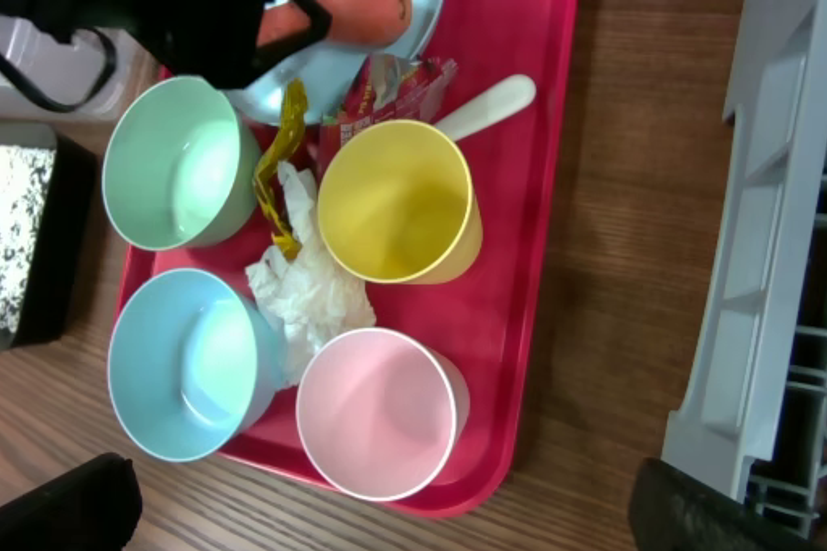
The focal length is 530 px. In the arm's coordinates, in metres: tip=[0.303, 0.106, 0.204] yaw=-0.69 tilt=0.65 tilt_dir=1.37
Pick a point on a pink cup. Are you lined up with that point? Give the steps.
Pink cup: at (382, 390)
Spot straight below the gripper: (507, 404)
Error right in the picture: about -0.070 m
Error up in the picture: about 0.007 m
Picture right, in the arm's axes = (cos(yaw), sin(yaw)) = (cos(-0.69), sin(-0.69)) = (0.771, -0.637)
Picture up, in the arm's axes = (-sin(yaw), cos(yaw)) = (0.637, 0.771)
Move = error right * picture right + error up * picture up = -0.070 * (0.771, -0.637) + 0.007 * (0.637, 0.771) = (-0.050, 0.050) m
Target = tip + move = (0.303, 0.106) + (-0.050, 0.050) = (0.253, 0.156) m
Length of the move = sqrt((-0.050)^2 + 0.050^2) = 0.071 m
Lined up (within 0.02 m)? 0.071 >= 0.02, so no
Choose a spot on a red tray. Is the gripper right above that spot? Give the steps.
Red tray: at (469, 315)
Spot straight below the gripper: (507, 404)
Error right in the picture: about -0.022 m
Error up in the picture: about 0.050 m
Picture right, in the arm's axes = (cos(yaw), sin(yaw)) = (cos(-0.69), sin(-0.69)) = (0.771, -0.637)
Picture up, in the arm's axes = (-sin(yaw), cos(yaw)) = (0.637, 0.771)
Move = error right * picture right + error up * picture up = -0.022 * (0.771, -0.637) + 0.050 * (0.637, 0.771) = (0.015, 0.053) m
Target = tip + move = (0.303, 0.106) + (0.015, 0.053) = (0.318, 0.159) m
Length of the move = sqrt(0.015^2 + 0.053^2) = 0.055 m
Lined up (within 0.02 m)? 0.055 >= 0.02, so no
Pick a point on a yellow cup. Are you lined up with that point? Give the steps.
Yellow cup: at (396, 209)
Spot straight below the gripper: (507, 404)
Error right in the picture: about -0.058 m
Error up in the picture: about 0.109 m
Picture right, in the arm's axes = (cos(yaw), sin(yaw)) = (cos(-0.69), sin(-0.69)) = (0.771, -0.637)
Picture up, in the arm's axes = (-sin(yaw), cos(yaw)) = (0.637, 0.771)
Move = error right * picture right + error up * picture up = -0.058 * (0.771, -0.637) + 0.109 * (0.637, 0.771) = (0.025, 0.121) m
Target = tip + move = (0.303, 0.106) + (0.025, 0.121) = (0.328, 0.227) m
Length of the move = sqrt(0.025^2 + 0.121^2) = 0.124 m
Lined up (within 0.02 m)? 0.124 >= 0.02, so no
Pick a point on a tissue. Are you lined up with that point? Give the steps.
Tissue: at (310, 296)
Spot straight below the gripper: (507, 404)
Error right in the picture: about -0.101 m
Error up in the picture: about 0.058 m
Picture right, in the arm's axes = (cos(yaw), sin(yaw)) = (cos(-0.69), sin(-0.69)) = (0.771, -0.637)
Picture up, in the arm's axes = (-sin(yaw), cos(yaw)) = (0.637, 0.771)
Move = error right * picture right + error up * picture up = -0.101 * (0.771, -0.637) + 0.058 * (0.637, 0.771) = (-0.041, 0.109) m
Target = tip + move = (0.303, 0.106) + (-0.041, 0.109) = (0.262, 0.215) m
Length of the move = sqrt((-0.041)^2 + 0.109^2) = 0.116 m
Lined up (within 0.02 m)? 0.116 >= 0.02, so no
